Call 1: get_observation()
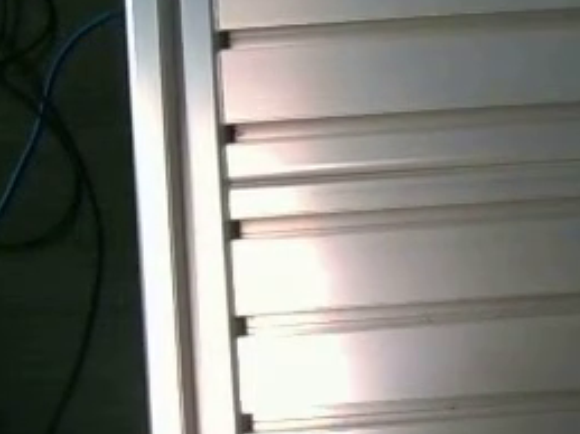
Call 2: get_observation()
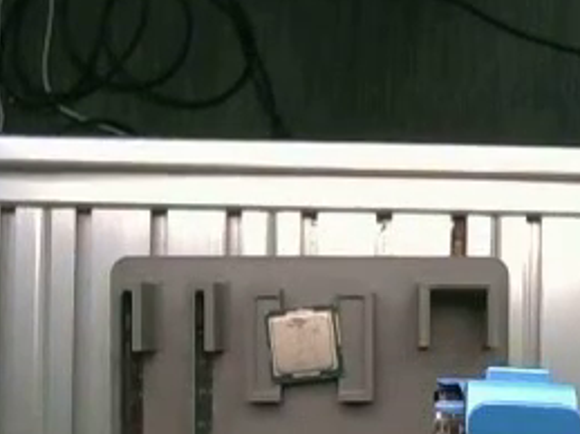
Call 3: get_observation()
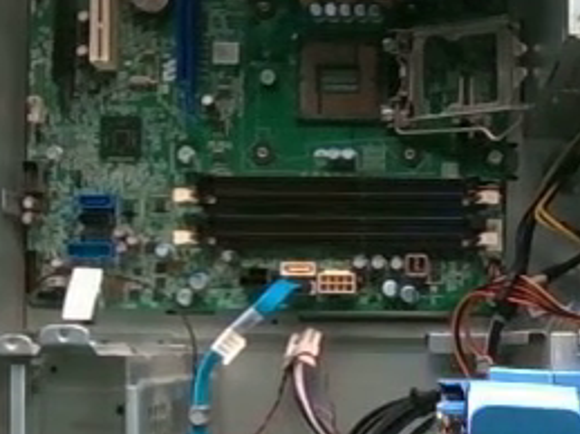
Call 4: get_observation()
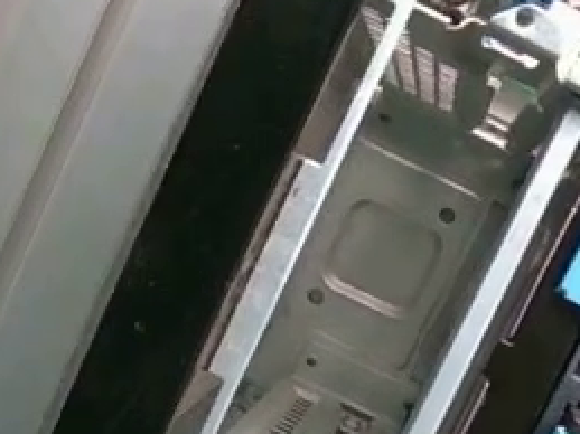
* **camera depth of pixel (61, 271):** 357 millimetres
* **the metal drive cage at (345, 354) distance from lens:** 332 millimetres
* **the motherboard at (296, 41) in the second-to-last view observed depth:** 474 millimetres
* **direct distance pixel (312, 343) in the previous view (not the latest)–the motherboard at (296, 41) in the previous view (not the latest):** 154 millimetres
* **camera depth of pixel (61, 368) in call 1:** 1250 millimetres
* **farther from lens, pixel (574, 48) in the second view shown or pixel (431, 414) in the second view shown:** pixel (574, 48) in the second view shown
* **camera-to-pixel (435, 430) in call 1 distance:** 350 millimetres
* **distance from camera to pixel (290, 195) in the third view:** 458 millimetres
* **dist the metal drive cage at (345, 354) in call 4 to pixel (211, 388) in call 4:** 166 millimetres
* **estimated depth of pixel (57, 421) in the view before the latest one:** 481 millimetres
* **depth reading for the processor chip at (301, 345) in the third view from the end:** 454 millimetres
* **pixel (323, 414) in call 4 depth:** 303 millimetres
